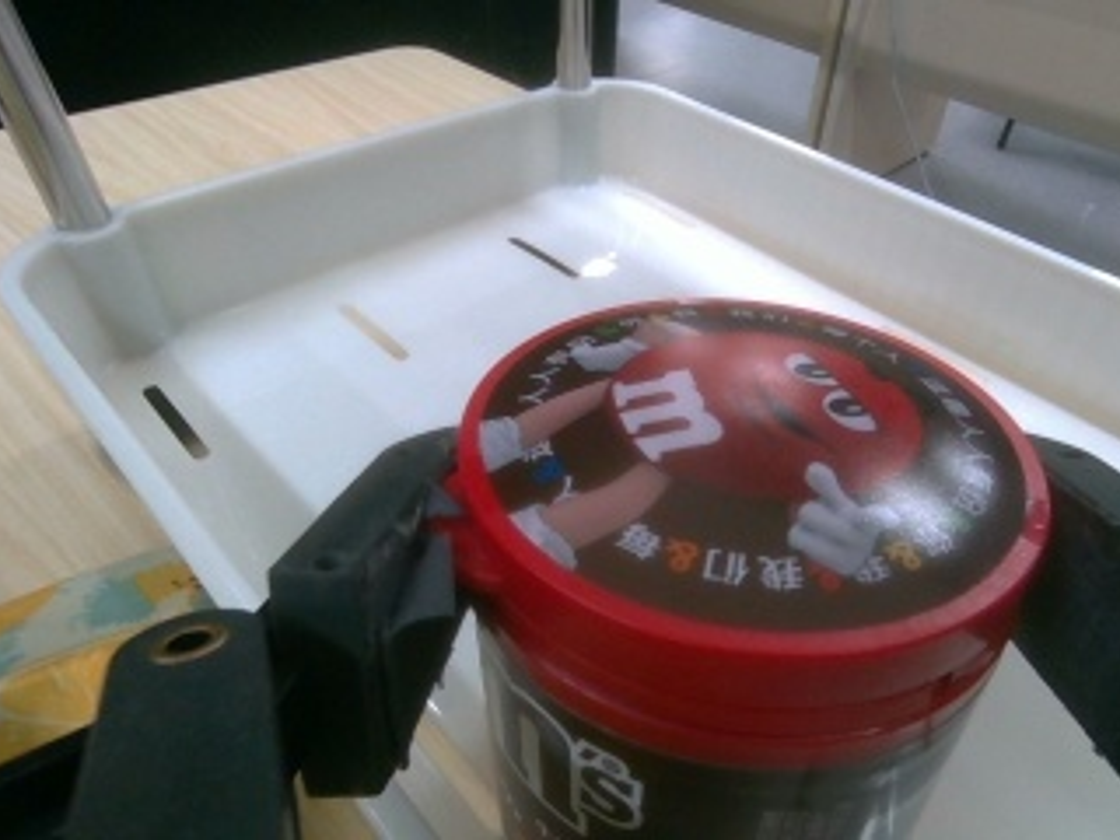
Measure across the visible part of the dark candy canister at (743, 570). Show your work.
Real size ≈ 5.4 cm
Endpoints: (460, 570), (1030, 570)
Apparent size = 1030 − 460 = 570 px
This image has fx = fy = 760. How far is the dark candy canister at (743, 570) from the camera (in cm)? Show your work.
Depth = focal length × real size / apparent size = 760 × 5.4 / 570 = 7.2 cm
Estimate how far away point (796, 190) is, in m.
0.25
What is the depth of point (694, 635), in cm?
6.2
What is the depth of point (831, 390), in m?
0.09
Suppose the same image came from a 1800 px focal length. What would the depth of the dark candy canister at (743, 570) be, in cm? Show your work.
Depth = focal length × real size / apparent size = 1800 × 5.4 / 570 = 17.1 cm
